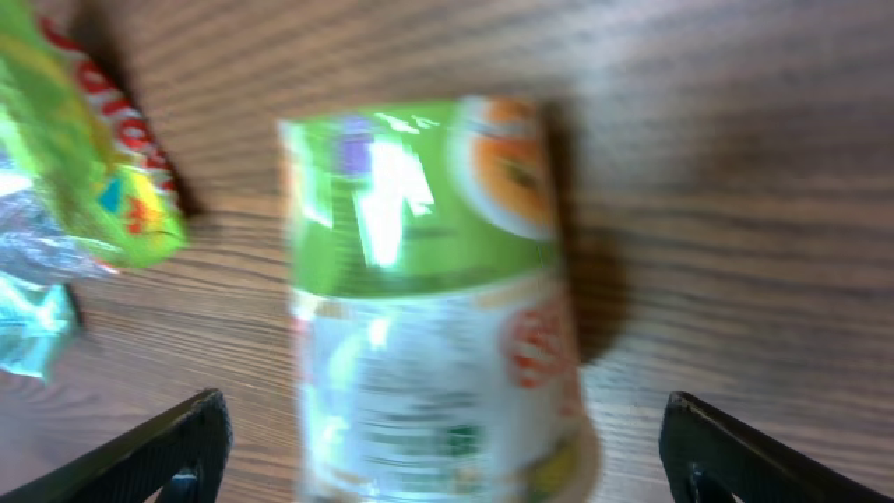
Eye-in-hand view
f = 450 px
In the tool frame, the snack packet at x=444, y=418 is offset from the fingertips by 0.1 centimeters to the right, 0.9 centimeters down and 0.8 centimeters forward.
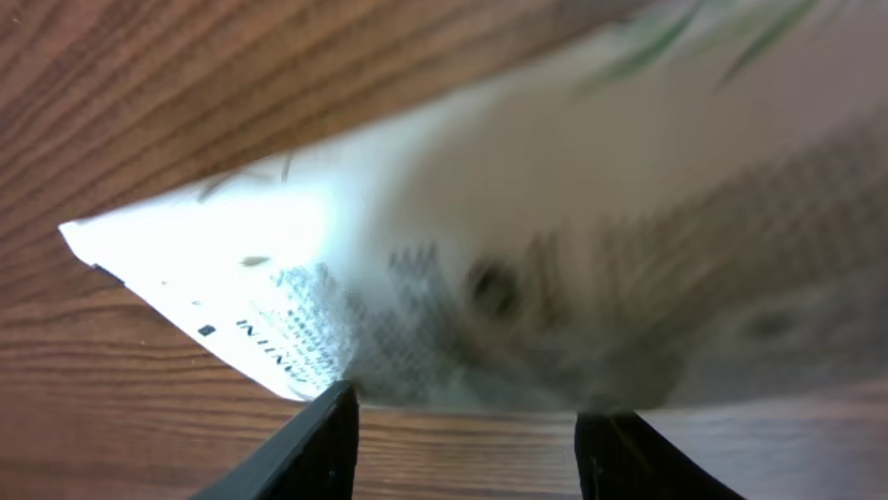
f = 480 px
In the tool frame, the white tube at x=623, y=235 is offset from the fingertips by 3.3 centimeters to the right, 3.0 centimeters up and 1.8 centimeters forward.
